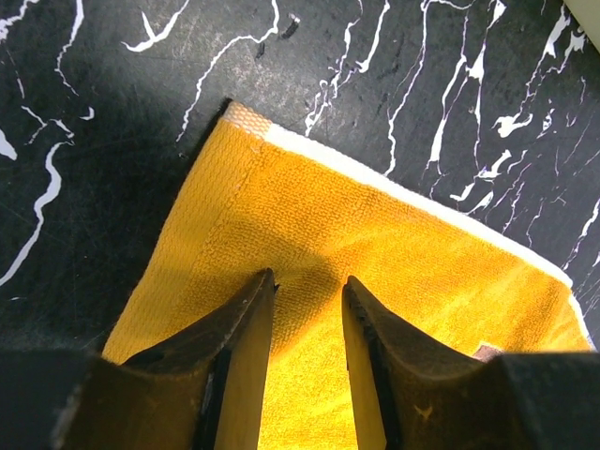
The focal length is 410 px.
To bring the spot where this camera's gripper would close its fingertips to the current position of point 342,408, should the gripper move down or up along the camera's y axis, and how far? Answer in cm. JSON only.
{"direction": "down", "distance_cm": 6.9}

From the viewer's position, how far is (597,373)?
0.03 meters

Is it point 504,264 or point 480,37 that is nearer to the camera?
point 480,37

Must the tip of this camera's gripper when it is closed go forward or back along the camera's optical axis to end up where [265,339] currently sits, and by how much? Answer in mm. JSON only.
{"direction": "back", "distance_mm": 22}

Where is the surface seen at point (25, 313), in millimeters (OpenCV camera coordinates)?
(-79, 26, 118)

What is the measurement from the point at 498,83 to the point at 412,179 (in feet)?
0.17

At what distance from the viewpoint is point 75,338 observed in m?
0.13

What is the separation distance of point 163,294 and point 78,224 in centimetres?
3.5

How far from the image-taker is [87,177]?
4.34 inches

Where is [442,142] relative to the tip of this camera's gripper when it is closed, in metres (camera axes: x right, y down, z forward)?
(0.054, -0.053, 0.010)

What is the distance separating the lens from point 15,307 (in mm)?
116

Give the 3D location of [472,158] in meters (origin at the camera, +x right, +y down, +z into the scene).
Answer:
(0.074, -0.028, 0.170)

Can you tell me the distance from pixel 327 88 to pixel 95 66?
0.07m

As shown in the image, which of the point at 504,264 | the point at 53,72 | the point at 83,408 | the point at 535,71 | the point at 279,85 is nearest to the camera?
the point at 83,408

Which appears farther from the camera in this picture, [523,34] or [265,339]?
[523,34]

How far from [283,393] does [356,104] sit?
12.2 cm

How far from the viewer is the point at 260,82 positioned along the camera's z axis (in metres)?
0.12

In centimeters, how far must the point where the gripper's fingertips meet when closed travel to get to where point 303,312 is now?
1.8

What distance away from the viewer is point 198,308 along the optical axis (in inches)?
5.54

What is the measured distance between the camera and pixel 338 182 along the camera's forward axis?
141mm

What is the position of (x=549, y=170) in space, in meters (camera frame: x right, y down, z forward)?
(0.124, -0.027, 0.197)

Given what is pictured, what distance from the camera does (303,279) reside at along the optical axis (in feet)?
0.50

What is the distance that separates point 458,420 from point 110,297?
0.12 m

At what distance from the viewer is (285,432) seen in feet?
0.61

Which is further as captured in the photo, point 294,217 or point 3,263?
point 294,217

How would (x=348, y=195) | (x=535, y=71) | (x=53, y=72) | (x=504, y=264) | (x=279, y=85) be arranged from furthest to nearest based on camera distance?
1. (x=504, y=264)
2. (x=535, y=71)
3. (x=348, y=195)
4. (x=279, y=85)
5. (x=53, y=72)

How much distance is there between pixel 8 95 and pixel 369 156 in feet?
0.35
